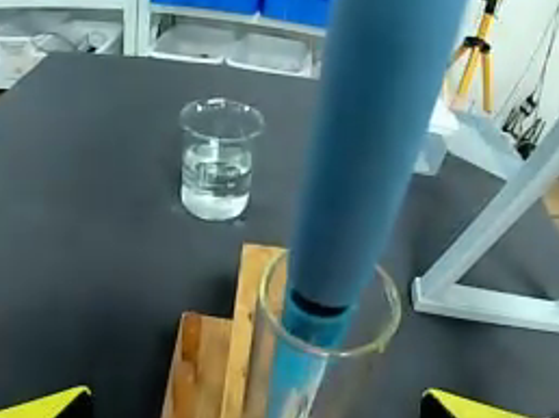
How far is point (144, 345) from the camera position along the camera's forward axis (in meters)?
0.277

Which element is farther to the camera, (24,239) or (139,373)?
(24,239)

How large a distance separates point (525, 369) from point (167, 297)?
0.916 feet

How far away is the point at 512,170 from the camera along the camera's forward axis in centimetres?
48.4

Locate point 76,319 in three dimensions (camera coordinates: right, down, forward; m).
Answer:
(-0.137, 0.074, 0.281)

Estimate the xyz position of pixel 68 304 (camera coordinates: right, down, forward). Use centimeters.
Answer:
(-14.7, 6.5, 28.9)

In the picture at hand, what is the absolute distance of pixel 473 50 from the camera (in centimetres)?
172.4

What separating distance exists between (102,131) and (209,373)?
1.023ft

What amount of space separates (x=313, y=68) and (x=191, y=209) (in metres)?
1.742

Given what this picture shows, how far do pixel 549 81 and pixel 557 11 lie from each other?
0.435 meters

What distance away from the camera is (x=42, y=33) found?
6.074 feet

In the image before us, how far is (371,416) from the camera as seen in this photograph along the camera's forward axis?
262mm

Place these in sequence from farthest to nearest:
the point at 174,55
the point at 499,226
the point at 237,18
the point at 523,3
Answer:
the point at 523,3 → the point at 174,55 → the point at 237,18 → the point at 499,226

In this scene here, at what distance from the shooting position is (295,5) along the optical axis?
1.546m

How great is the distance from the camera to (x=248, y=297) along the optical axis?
0.705 ft

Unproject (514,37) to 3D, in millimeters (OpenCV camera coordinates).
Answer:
(1252, -921, 2084)

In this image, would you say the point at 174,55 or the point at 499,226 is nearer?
the point at 499,226

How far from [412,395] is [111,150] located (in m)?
0.353

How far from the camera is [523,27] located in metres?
2.035

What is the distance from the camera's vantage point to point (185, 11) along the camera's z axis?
161.6cm

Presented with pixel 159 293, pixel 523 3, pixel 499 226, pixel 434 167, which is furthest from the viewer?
pixel 523 3

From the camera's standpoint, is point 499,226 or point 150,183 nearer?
point 499,226

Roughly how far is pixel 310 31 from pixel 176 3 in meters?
0.517
